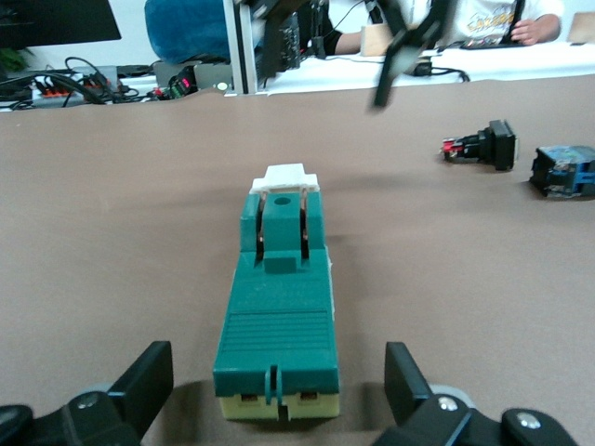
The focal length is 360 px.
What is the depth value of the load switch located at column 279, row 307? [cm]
Estimated at 14.4 centimeters.

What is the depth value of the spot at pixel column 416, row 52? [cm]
Estimated at 25.0 centimeters.

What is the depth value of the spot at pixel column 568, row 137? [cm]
Estimated at 39.2 centimeters.

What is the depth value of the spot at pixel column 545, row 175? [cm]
Estimated at 28.1 centimeters.

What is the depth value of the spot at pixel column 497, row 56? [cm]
Estimated at 107.8 centimeters.

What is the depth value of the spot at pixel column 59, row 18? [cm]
Estimated at 89.3 centimeters.

